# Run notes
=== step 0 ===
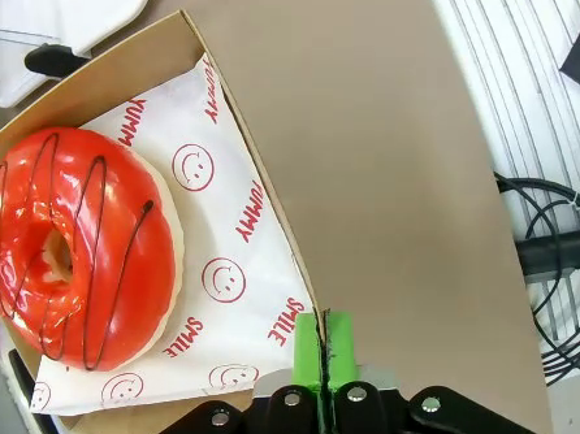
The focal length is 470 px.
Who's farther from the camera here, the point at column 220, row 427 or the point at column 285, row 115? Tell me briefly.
the point at column 285, row 115
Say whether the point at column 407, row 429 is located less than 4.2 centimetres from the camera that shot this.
No.
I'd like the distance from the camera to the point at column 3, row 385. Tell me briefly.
Estimated at 214.4 centimetres.
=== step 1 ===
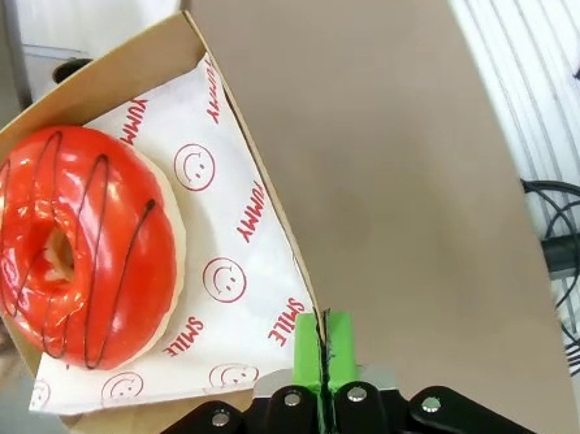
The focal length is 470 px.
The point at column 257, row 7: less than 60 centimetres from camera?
Yes.
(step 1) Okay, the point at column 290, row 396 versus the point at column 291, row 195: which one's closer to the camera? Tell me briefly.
The point at column 290, row 396 is in front.
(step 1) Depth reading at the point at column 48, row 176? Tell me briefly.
15.4 centimetres, roughly.
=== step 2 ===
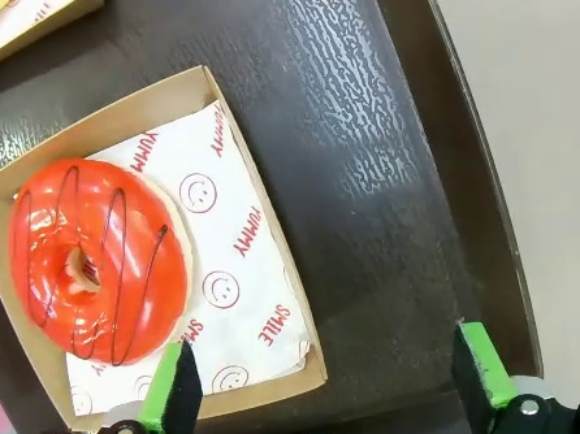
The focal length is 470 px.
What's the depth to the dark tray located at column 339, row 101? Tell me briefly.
The dark tray located at column 339, row 101 sits about 18.9 centimetres away.
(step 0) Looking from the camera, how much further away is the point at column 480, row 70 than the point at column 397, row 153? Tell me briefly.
Around 9.3 centimetres, I think.
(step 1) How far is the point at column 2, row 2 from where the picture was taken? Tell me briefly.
Maybe 31.0 centimetres.
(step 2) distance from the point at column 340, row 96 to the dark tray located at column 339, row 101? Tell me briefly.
Roughly 0.2 centimetres in a straight line.
